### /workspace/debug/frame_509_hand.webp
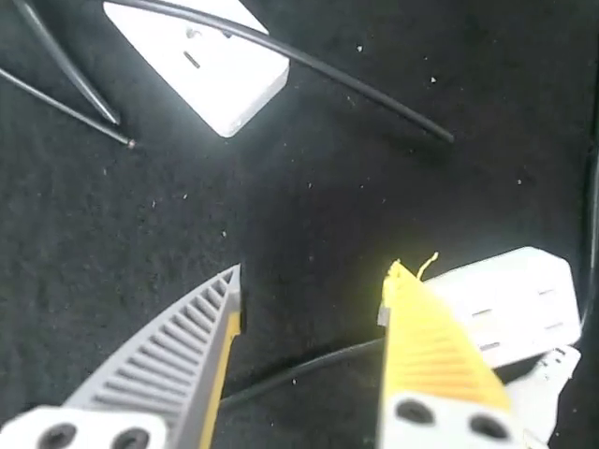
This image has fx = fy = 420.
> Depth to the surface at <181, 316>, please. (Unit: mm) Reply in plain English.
Somewhere near 100 mm.
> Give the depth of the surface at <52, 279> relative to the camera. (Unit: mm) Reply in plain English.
I'd estimate 137 mm.
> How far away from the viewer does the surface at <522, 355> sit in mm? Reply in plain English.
It's 136 mm away.
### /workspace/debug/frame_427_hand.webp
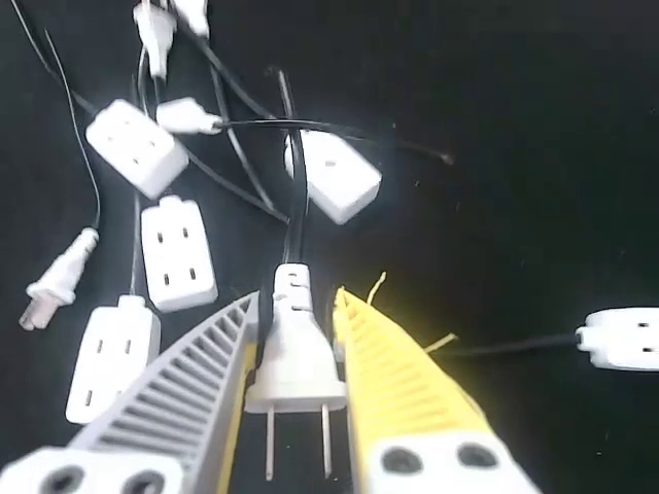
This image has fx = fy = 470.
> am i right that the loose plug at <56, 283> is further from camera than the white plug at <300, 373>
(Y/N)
Y
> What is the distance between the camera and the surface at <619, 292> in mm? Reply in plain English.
About 246 mm from the camera.
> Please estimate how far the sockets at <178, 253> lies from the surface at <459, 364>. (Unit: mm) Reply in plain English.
The distance is about 142 mm.
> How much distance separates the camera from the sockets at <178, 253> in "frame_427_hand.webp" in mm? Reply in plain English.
Approximately 214 mm.
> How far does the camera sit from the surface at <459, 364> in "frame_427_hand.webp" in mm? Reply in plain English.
Estimated at 224 mm.
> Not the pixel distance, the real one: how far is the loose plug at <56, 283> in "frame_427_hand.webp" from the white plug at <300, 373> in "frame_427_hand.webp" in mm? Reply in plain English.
That's roughly 140 mm.
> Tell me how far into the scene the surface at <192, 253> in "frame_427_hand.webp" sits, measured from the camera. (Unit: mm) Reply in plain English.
Close to 215 mm.
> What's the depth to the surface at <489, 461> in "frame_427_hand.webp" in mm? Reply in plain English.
Its depth is about 75 mm.
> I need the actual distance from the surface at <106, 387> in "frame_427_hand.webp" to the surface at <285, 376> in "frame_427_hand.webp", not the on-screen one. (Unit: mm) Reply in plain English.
Around 104 mm, point to point.
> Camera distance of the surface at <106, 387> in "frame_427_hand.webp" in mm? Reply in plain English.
It's roughly 189 mm from the lens.
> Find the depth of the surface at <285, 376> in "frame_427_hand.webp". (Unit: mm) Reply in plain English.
About 121 mm.
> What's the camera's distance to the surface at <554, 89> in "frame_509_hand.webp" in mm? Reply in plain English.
Close to 148 mm.
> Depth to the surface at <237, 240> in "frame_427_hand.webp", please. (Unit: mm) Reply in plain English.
Around 239 mm.
